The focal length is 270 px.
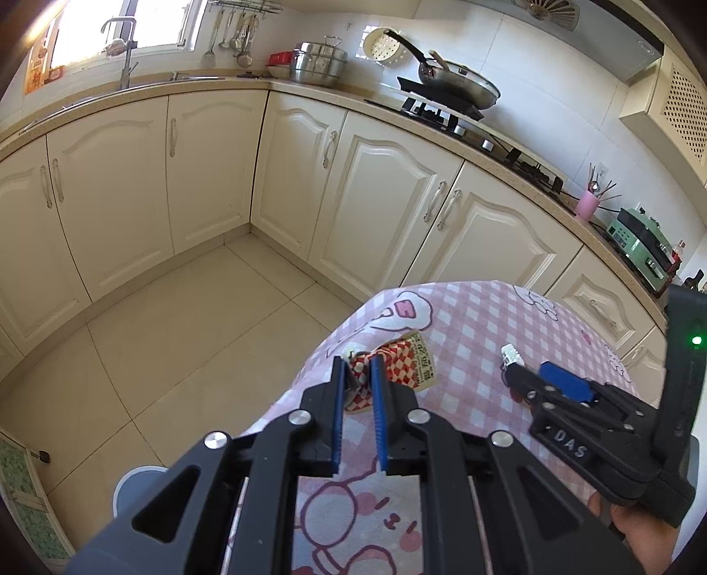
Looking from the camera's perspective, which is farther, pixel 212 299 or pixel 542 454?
pixel 212 299

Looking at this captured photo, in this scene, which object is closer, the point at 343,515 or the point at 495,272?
the point at 343,515

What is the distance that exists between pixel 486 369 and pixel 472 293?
0.09 metres

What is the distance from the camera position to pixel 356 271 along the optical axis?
3.468 feet

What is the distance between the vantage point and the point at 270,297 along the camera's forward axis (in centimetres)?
110.3

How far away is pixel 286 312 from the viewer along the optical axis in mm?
1078

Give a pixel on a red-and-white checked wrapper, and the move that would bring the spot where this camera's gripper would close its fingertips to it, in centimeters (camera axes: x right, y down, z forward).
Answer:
[400,367], offset (2.5, 0.6, 1.8)

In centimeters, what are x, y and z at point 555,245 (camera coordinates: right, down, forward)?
(55.1, -13.7, 59.3)

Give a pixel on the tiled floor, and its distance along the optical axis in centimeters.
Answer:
[176,335], 83.9 centimeters

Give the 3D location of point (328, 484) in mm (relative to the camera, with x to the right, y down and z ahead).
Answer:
(-13, 91, 107)

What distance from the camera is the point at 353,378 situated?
0.12 m

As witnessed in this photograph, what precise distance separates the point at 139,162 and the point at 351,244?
33.03 inches

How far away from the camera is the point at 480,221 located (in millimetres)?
699

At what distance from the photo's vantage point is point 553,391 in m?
0.13

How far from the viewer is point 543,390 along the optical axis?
0.14 meters

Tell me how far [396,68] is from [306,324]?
4.341 ft

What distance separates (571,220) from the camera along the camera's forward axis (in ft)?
1.75

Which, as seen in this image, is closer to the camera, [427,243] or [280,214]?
[427,243]

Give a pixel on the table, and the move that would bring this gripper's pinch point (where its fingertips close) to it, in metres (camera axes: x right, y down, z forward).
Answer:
(468, 319), offset (0.099, -0.014, 0.095)

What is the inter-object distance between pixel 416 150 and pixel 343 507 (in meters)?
0.81
